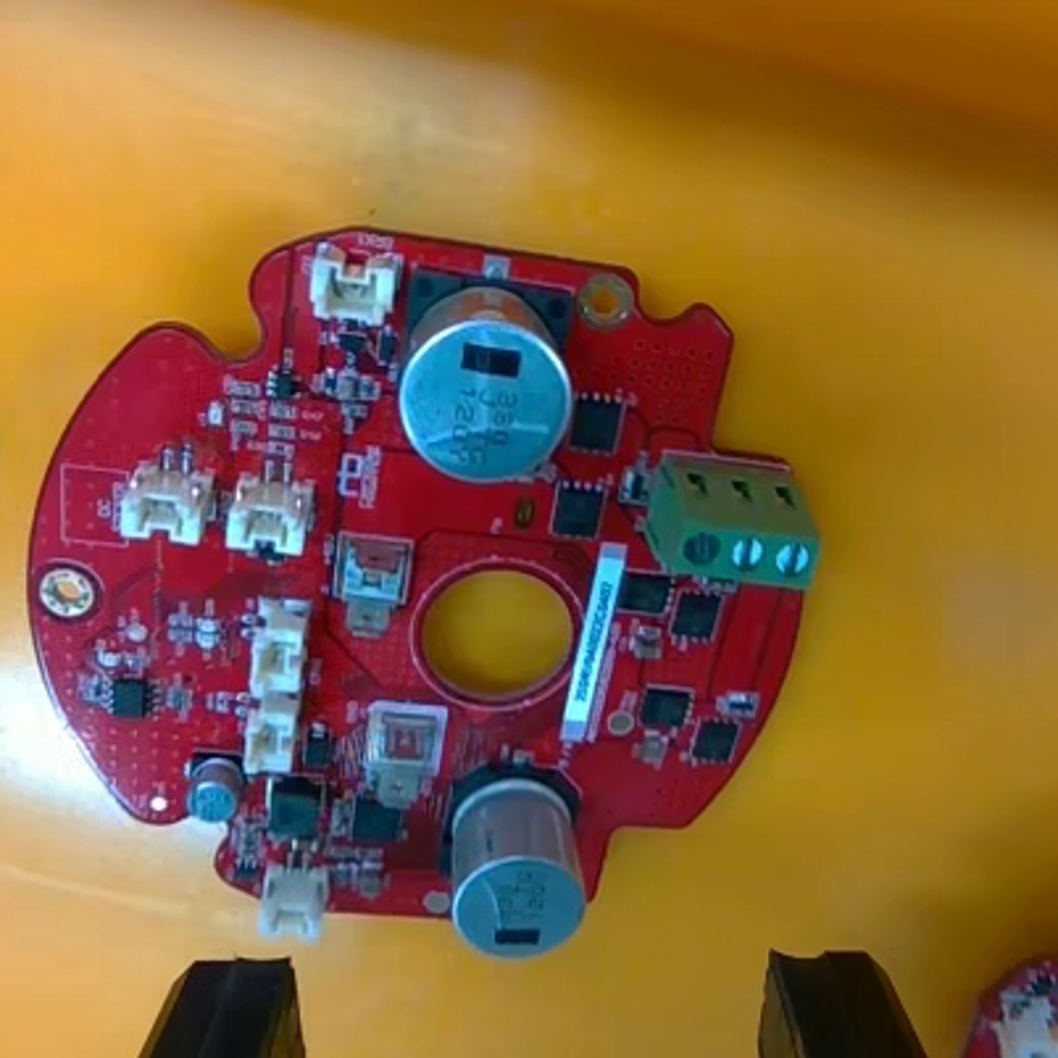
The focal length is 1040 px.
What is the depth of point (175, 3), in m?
0.108
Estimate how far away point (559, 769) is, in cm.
13.5
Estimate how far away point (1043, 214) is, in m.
0.110
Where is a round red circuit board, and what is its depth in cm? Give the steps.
Position in the image: (417, 606)
Edges: (31, 538), (793, 655)
Span in the image = √((793 − 31)² + (655 − 538)²) = 771 px
Real span ≈ 9.3 cm
Depth = focal length × real span / span in the image = 1040 × 9.3 / 771 = 12.5 cm
